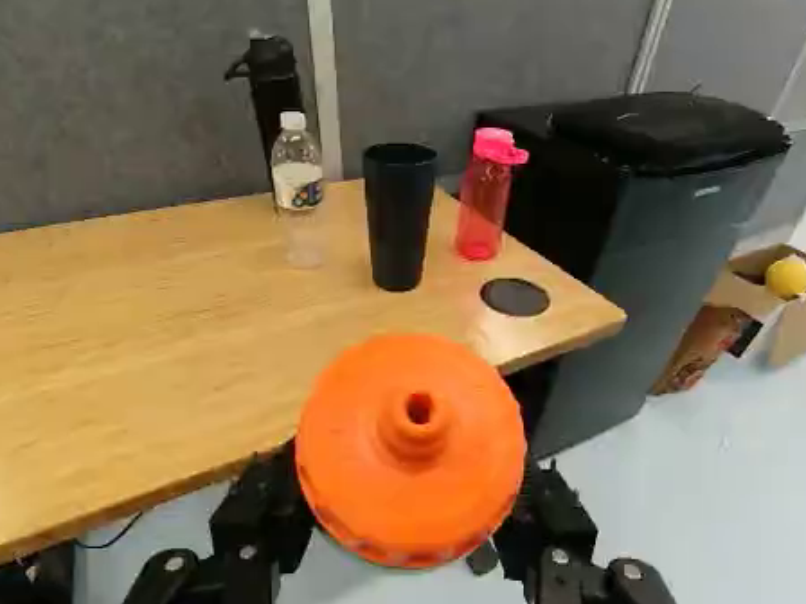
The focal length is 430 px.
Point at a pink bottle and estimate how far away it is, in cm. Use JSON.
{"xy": [486, 193], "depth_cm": 57.5}
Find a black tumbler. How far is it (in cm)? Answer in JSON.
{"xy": [402, 214], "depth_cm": 49.8}
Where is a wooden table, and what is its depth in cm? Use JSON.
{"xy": [47, 371], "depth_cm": 45.5}
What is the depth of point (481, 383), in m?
0.122
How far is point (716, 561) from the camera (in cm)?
100.3
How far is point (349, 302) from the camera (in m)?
0.561
